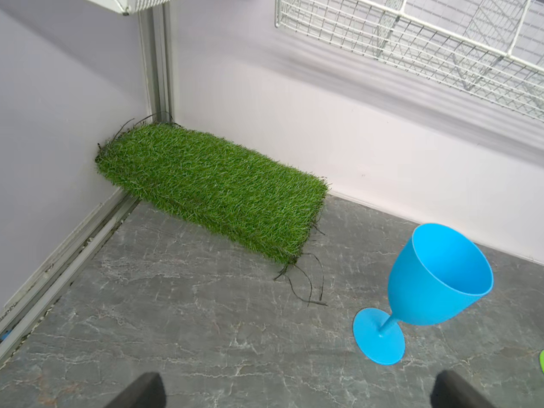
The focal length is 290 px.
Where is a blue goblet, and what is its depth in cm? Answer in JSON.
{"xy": [432, 278], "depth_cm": 25.5}
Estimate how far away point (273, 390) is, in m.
0.32
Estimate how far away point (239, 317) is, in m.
0.37
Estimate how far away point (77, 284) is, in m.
0.34
